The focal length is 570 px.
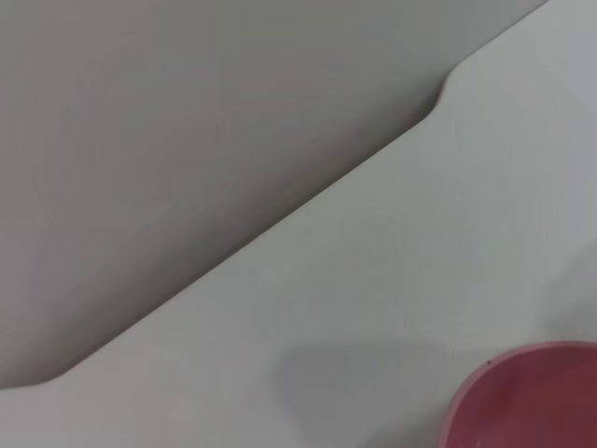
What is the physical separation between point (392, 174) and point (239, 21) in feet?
0.50

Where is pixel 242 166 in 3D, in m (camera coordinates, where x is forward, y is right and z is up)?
(0.370, -0.033, 0.039)

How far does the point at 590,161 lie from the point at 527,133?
4.4 centimetres

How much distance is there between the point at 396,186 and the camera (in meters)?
0.39

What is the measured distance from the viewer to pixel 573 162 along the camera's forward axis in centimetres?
36.4

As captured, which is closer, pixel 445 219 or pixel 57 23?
pixel 57 23

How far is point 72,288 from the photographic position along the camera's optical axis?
0.35 metres

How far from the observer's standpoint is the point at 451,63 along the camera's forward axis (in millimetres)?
433

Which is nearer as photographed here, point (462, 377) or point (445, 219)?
point (462, 377)

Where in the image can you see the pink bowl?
(532, 402)

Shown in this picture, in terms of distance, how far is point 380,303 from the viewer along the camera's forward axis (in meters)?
0.34

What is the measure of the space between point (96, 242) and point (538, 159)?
28.2 cm

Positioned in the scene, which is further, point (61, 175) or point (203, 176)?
point (203, 176)

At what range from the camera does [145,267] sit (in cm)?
37.7

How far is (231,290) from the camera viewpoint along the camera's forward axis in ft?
1.20

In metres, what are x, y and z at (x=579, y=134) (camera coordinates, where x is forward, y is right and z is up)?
(0.375, 0.188, 0.060)

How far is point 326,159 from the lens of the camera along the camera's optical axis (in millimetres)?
416

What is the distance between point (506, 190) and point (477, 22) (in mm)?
139
